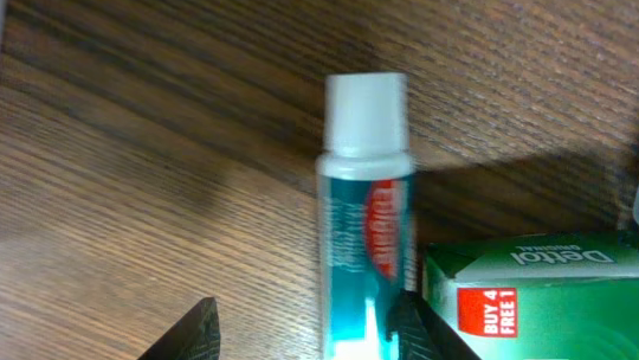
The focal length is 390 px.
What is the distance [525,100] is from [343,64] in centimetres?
4.9

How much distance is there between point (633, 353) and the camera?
0.089 m

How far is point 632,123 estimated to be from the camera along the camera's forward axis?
0.351 feet

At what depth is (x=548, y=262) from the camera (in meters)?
0.094

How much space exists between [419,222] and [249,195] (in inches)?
1.94

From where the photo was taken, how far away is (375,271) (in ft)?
0.299

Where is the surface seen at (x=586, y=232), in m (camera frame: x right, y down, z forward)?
(0.075, 0.015, 0.113)

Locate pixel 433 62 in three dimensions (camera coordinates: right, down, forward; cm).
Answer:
(3.0, -3.1, 10.2)

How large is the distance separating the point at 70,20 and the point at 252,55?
5.0 cm

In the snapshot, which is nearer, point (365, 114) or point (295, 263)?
point (365, 114)

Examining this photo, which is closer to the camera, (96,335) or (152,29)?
(152,29)

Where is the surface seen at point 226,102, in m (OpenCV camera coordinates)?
(-0.026, -0.021, 0.104)

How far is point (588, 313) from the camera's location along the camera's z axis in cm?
8.8

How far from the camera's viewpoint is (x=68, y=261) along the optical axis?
11.5 centimetres

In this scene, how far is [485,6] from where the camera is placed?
100mm

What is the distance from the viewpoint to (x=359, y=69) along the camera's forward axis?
0.334 ft

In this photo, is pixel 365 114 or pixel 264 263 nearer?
pixel 365 114

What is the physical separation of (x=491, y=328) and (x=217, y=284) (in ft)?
0.248

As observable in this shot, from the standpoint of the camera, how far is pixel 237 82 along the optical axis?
10.2 centimetres

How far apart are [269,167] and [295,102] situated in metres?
0.020

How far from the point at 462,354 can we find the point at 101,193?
0.102 m
